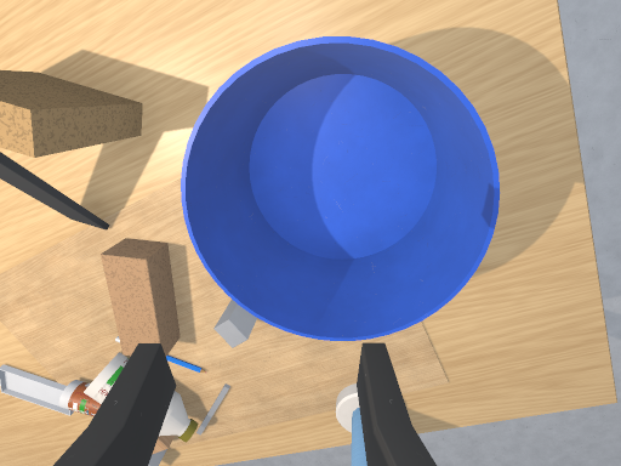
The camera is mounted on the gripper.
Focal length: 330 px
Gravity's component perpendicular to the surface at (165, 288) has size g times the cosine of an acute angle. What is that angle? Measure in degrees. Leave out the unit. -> 90
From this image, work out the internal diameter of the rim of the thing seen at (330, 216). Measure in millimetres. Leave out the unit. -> 228
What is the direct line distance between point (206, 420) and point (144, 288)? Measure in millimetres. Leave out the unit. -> 285
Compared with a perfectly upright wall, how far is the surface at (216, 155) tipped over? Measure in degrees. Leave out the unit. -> 5
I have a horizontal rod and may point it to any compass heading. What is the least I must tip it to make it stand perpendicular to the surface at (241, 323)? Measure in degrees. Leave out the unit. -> 1
